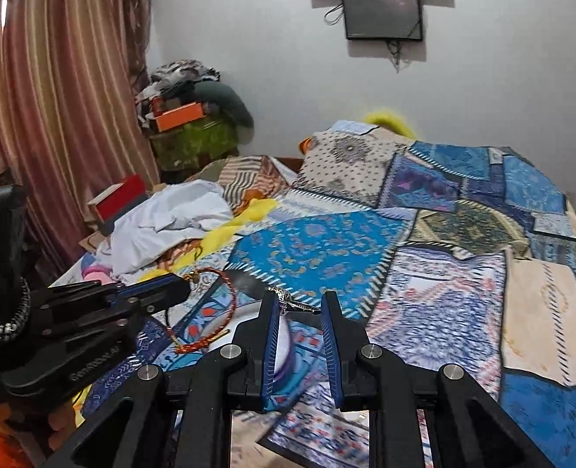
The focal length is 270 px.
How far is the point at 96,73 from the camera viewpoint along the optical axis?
121.7 centimetres

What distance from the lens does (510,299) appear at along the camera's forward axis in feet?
0.753

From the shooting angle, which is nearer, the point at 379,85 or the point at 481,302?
the point at 481,302

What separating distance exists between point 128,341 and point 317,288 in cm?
26.2

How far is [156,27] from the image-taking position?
1.541m

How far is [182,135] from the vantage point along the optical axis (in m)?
1.453

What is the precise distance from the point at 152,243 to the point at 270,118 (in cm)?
126.5

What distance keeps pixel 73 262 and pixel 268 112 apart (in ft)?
5.368

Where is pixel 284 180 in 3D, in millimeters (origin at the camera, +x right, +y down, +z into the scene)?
(-16, -217, 1080)

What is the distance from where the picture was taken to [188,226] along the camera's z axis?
2.573 ft

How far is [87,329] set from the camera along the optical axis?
110 mm

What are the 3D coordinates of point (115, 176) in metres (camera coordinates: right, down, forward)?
(-1.185, -0.393, 1.546)

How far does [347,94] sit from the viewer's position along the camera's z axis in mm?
1360

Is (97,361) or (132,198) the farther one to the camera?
(132,198)

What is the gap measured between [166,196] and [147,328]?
2.147ft

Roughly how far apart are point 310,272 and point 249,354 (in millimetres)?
294

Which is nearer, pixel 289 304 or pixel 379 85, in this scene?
pixel 289 304

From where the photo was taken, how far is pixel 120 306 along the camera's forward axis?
13.7 centimetres

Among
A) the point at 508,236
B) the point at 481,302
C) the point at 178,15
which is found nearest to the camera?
the point at 481,302

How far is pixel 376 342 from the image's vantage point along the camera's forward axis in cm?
25.0

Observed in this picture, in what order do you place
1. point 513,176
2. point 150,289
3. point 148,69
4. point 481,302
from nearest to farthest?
point 150,289 → point 481,302 → point 513,176 → point 148,69

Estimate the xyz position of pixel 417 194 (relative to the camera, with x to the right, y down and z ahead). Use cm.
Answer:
(32.3, -9.8, 61.4)

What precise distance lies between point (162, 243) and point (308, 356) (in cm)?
60.3
